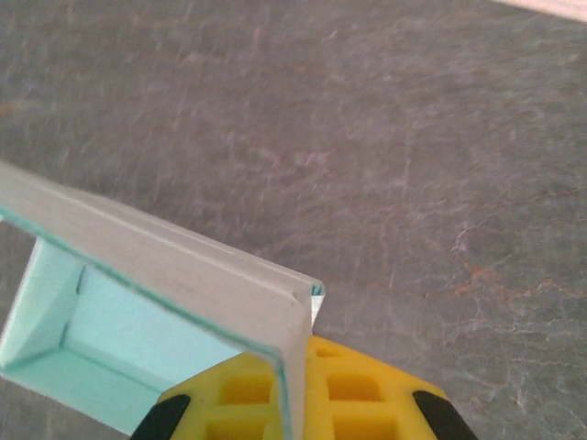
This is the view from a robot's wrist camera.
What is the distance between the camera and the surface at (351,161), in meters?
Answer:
0.275
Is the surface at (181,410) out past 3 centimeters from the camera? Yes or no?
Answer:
Yes.
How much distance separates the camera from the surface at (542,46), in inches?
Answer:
12.4
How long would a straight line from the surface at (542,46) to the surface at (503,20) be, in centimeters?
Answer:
4.2
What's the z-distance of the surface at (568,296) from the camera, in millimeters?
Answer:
244
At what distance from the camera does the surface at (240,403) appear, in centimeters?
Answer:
7.3
